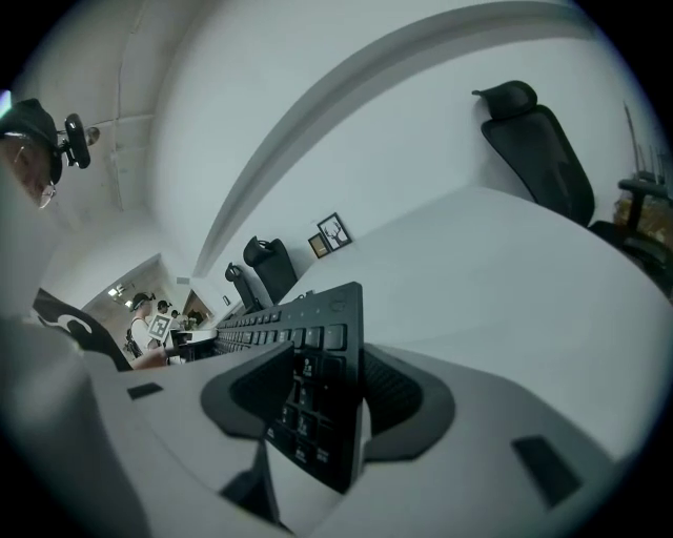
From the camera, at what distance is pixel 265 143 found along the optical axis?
68.4 cm

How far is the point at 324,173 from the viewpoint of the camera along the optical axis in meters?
0.785

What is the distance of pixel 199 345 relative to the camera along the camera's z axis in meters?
0.275

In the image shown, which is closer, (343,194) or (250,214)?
(343,194)

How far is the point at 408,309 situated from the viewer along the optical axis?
0.848 feet

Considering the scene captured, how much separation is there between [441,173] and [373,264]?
1.828ft

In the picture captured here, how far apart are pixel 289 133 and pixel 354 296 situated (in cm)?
100.0

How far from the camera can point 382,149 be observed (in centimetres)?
62.3

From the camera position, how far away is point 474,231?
293 mm

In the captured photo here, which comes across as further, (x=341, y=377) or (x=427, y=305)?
(x=427, y=305)

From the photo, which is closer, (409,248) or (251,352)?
(251,352)

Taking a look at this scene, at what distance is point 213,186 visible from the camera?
93.8cm

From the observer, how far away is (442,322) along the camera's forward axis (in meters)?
0.196

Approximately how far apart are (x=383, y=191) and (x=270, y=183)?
27.60 inches

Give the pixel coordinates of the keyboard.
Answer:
[313, 405]

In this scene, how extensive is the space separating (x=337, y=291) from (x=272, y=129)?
2.995 feet

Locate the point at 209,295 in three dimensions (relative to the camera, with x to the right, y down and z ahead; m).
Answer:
(-2.138, 0.469, 2.341)

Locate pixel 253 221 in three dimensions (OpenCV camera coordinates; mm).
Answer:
(-610, -367, 1127)
